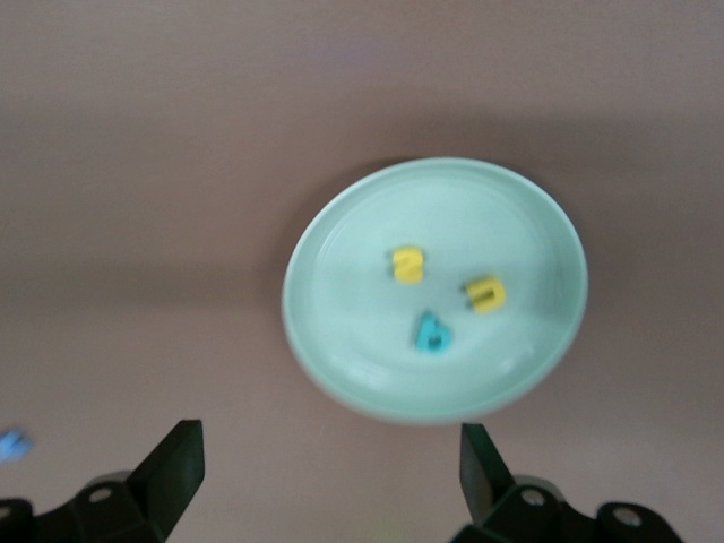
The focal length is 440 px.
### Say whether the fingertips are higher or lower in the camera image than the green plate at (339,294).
lower

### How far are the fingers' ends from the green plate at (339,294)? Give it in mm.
148mm

